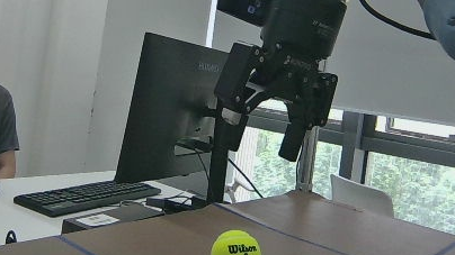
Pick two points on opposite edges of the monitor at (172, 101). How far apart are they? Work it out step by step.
Real size ≈ 31.1 cm
Edge pixels: (161, 179), (182, 42)
Size in pixels = sqrt((182 - 161)^2 + (179 - 42)^2) = 139 px
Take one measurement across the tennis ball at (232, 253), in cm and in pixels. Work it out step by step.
Real size ≈ 6.7 cm
Edge pixels: (211, 253), (260, 253)
Size in pixels = 260 - 211 = 49 px
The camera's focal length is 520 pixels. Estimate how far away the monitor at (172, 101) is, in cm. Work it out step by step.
Depth = focal length * real size / size in pixels = 520 * 31.1 / 139 = 116.3 cm
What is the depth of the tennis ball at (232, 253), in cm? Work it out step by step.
Depth = focal length * real size / size in pixels = 520 * 6.7 / 49 = 71.1 cm
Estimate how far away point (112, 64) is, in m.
2.45
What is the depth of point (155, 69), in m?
1.09
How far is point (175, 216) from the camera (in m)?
0.99
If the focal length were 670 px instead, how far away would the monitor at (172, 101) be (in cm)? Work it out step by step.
Depth = focal length * real size / size in pixels = 670 * 31.1 / 139 = 149.9 cm
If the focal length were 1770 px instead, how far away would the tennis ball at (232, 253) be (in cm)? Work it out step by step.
Depth = focal length * real size / size in pixels = 1770 * 6.7 / 49 = 242.0 cm
